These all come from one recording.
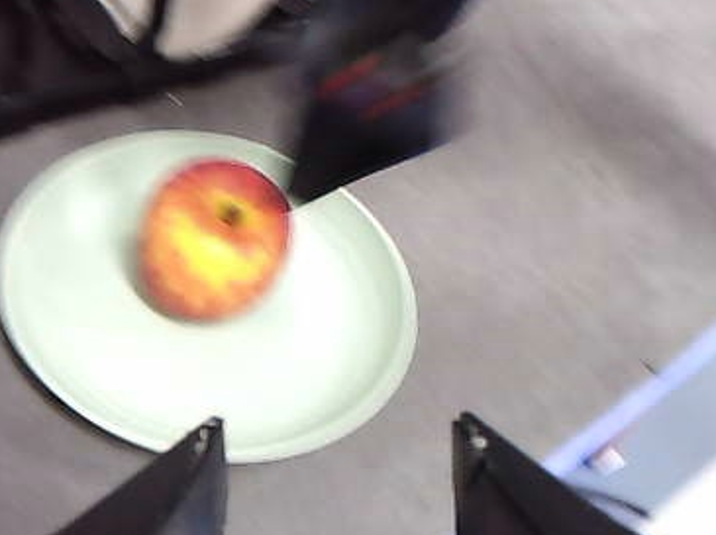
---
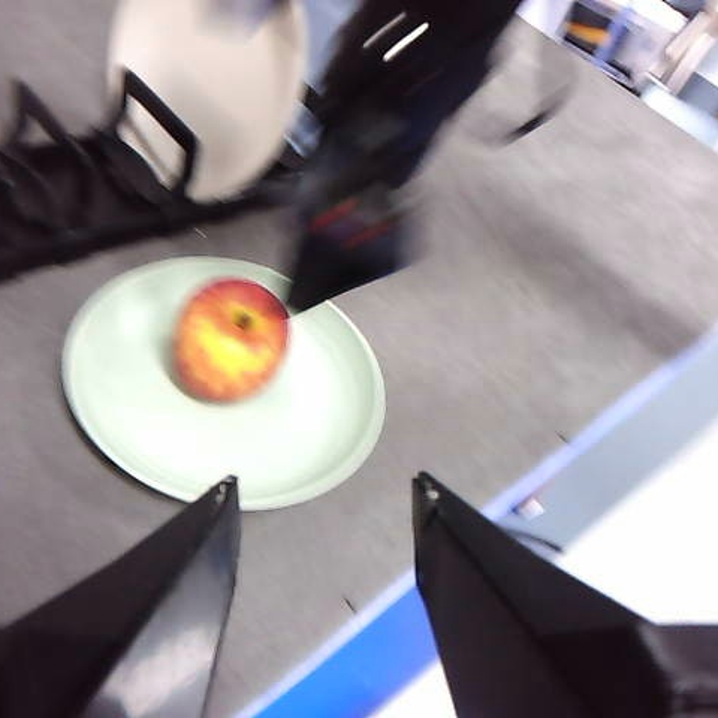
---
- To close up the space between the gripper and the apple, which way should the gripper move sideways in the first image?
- Left.
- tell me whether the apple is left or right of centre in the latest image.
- Left.
